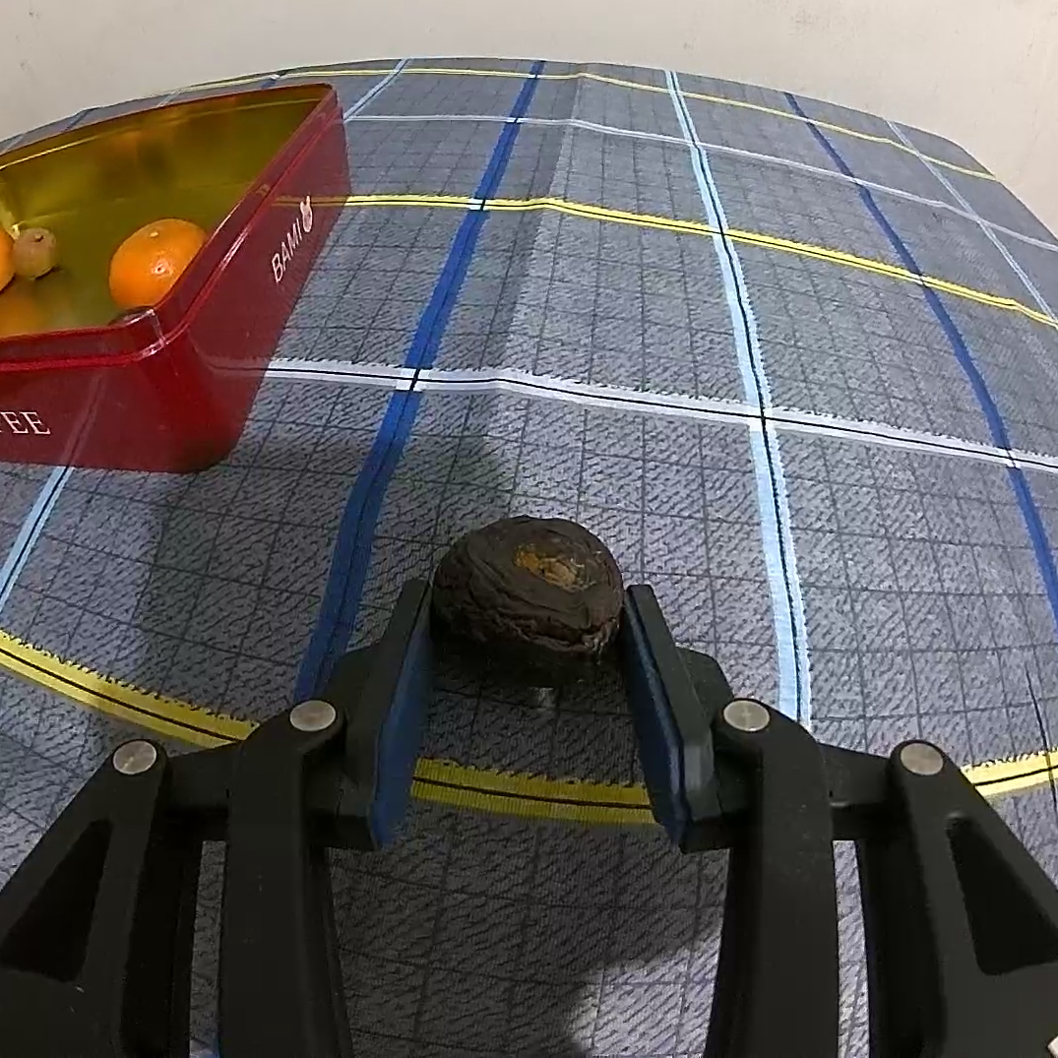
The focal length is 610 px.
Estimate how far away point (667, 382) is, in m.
0.18
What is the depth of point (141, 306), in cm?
17.1
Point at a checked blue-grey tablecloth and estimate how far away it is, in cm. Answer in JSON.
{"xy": [826, 331], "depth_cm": 20.3}
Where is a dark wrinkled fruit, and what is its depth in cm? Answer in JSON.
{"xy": [528, 591], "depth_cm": 10.5}
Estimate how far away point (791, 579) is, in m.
0.14
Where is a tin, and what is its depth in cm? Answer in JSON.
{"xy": [38, 419], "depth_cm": 13.3}
